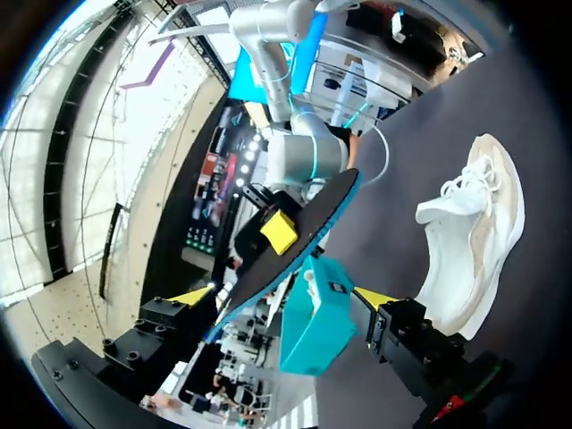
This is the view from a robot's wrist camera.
What's the distance from my viewpoint to pixel [159, 201]?
Answer: Approximately 4.71 m.
What's the distance from my viewpoint to pixel [413, 180]?
Answer: Approximately 0.39 m.
What's the distance from my viewpoint to pixel [200, 89]?
Answer: Approximately 4.36 m.
